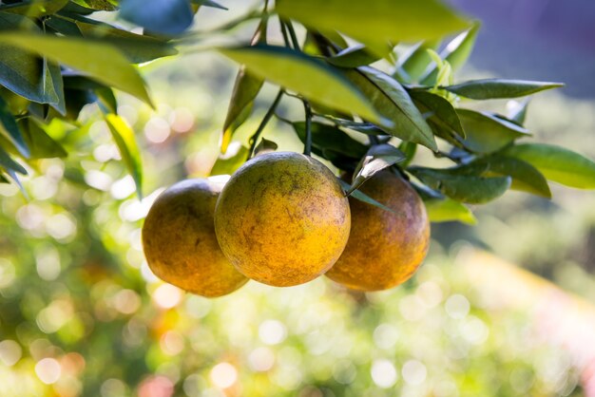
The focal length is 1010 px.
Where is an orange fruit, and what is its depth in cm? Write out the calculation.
Location: (282, 218)
Endpoints: (223, 252), (340, 186)
Size in the image = √((340 - 223)² + (252 - 186)²) = 134 px
Real size ≈ 7.0 cm
Distance from the camera = focal length × real size / size in the image = 1010 × 7.0 / 134 = 52.8 cm
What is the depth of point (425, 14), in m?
0.343
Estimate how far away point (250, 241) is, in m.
0.525
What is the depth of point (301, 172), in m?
0.534
